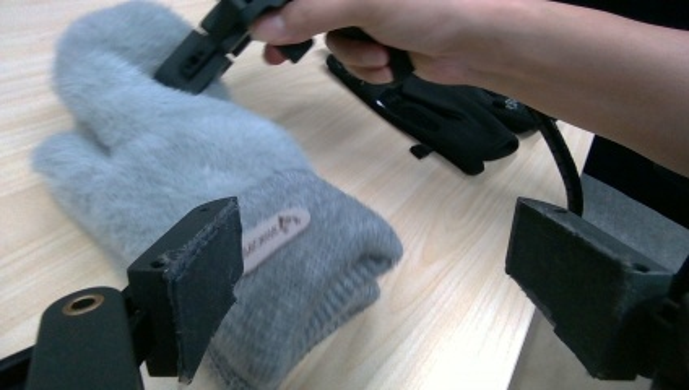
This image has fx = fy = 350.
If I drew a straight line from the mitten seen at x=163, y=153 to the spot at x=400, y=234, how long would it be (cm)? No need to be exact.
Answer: 15
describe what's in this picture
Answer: A fluffy grey mitten lies on a light wood table near a black glove-like item, with a person's hand holding a black device above it and two black gripper jaws in the foreground.
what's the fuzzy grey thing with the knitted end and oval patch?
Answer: It's a grey fluffy mitten with a ribbed knit cuff.
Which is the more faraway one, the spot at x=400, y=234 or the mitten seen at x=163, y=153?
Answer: spot at x=400, y=234
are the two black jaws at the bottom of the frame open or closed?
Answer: Open, wide apart
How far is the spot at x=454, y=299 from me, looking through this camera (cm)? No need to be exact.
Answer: 21
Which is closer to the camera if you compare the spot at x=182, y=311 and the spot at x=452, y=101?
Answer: spot at x=182, y=311
